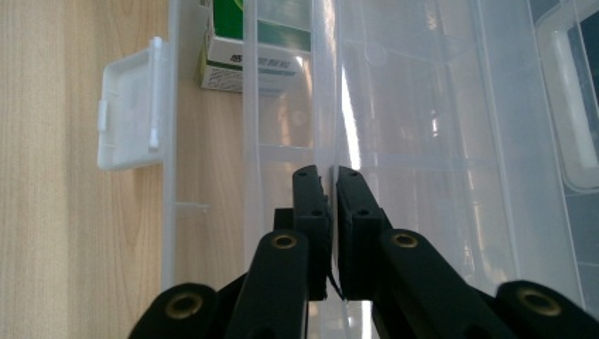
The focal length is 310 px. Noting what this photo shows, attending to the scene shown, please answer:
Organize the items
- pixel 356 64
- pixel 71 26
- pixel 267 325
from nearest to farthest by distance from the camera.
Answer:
pixel 267 325
pixel 356 64
pixel 71 26

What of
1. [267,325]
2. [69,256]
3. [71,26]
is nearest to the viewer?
[267,325]

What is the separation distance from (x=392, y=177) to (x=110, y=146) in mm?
173

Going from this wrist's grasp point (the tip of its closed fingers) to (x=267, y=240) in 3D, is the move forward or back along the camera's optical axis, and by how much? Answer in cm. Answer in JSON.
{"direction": "back", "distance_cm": 3.9}

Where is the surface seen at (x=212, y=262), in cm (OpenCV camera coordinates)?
(-7.0, 7.5, 24.8)

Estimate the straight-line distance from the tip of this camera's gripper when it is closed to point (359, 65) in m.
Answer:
0.108

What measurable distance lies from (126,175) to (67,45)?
4.32 inches

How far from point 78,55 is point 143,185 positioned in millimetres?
112

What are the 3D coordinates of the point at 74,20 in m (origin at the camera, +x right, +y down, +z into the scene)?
(-0.176, -0.117, 0.239)

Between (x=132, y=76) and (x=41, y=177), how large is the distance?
99 millimetres

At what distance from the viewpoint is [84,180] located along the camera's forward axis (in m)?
0.221

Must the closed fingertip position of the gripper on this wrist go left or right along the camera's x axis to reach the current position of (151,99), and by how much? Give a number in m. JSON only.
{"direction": "left", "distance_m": 0.085}

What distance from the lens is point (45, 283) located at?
0.201 metres

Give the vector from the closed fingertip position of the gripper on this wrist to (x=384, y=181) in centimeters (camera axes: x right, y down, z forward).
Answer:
(4.4, 0.1, 7.7)

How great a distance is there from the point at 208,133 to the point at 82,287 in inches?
5.67

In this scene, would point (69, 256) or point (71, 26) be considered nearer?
point (69, 256)

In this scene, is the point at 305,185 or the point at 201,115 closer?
the point at 305,185

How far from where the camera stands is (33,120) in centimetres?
21.5

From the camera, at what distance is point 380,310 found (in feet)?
0.238

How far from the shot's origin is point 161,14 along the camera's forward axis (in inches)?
10.57

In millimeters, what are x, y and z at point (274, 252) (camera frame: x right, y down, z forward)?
(-5, 19, 69)

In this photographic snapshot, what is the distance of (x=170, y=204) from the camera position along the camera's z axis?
149mm

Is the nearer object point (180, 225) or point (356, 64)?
point (356, 64)

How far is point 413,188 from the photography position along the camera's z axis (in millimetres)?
199

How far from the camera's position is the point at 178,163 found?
9.91 inches

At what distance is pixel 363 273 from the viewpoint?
0.260 feet

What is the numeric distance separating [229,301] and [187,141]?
0.216 metres
